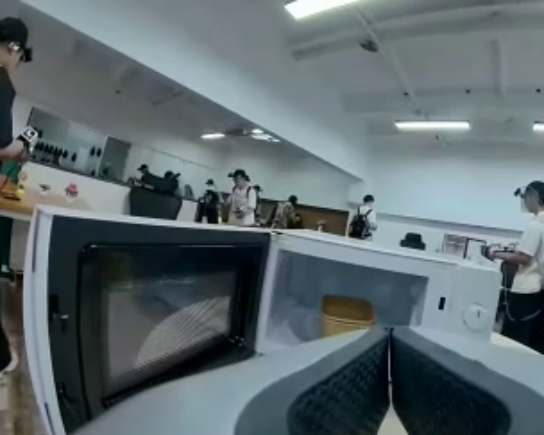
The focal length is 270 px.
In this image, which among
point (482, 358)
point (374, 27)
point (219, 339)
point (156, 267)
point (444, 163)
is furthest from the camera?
point (444, 163)

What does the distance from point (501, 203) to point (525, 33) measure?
2.84 meters

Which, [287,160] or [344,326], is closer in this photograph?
[344,326]

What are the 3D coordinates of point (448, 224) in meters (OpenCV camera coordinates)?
(2.994, 0.172, 3.984)

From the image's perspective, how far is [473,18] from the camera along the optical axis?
1.83 m

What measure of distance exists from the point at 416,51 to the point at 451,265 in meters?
3.49

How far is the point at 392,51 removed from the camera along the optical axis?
287.1 centimetres

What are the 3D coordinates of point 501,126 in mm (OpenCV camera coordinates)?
(3718, -1565, 3213)

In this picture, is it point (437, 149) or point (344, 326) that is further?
point (437, 149)

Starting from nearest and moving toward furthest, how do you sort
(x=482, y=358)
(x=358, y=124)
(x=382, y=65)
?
(x=482, y=358), (x=382, y=65), (x=358, y=124)

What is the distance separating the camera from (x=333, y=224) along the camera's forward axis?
5049mm

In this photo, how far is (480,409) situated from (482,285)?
41.6cm

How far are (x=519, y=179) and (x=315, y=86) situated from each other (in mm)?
3825

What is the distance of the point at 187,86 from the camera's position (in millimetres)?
2794

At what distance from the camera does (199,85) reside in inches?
112.89

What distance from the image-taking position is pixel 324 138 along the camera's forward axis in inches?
170.36

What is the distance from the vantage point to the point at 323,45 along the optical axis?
317.0 centimetres

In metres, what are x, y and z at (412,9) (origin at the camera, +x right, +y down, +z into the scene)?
(1.341, -2.326, 2.194)

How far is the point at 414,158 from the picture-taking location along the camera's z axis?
452.2 centimetres

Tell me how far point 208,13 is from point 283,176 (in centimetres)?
319.5

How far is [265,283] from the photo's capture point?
51.2 cm

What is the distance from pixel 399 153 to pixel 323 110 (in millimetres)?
1836

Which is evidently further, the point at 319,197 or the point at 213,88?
the point at 319,197
